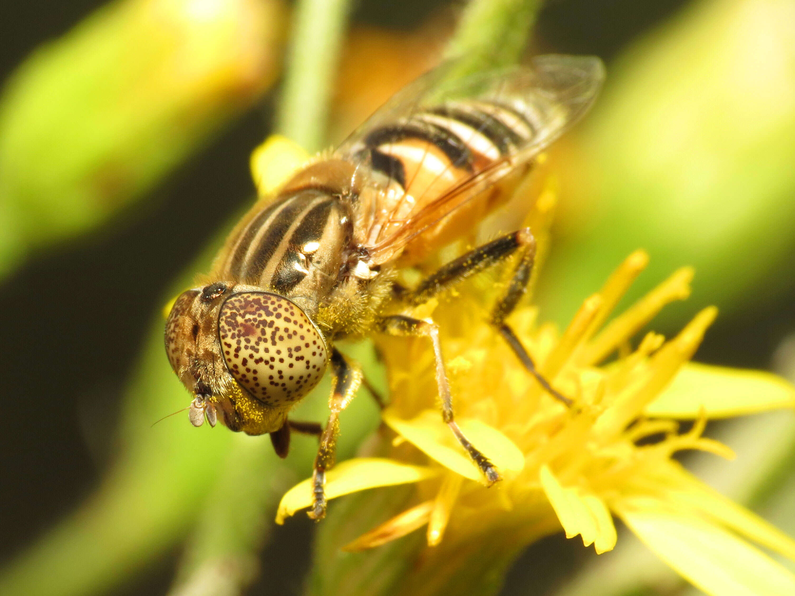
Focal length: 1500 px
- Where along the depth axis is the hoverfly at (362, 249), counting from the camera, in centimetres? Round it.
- Its depth is about 3 cm.
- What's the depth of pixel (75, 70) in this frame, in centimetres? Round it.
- Approximately 4 cm.
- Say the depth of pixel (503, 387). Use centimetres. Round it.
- Pixel (503, 387) sits about 3 cm away.
